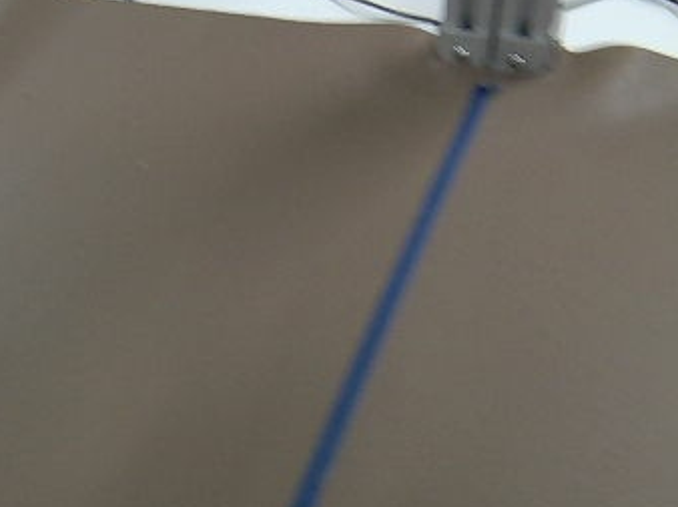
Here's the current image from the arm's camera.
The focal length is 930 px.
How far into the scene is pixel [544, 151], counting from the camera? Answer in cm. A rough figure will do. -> around 53 cm
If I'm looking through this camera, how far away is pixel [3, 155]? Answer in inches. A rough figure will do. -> around 23 in
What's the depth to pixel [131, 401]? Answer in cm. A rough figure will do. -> around 43 cm
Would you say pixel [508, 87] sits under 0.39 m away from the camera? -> no
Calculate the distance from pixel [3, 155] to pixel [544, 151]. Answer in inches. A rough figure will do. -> around 13 in
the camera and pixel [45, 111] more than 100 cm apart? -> no
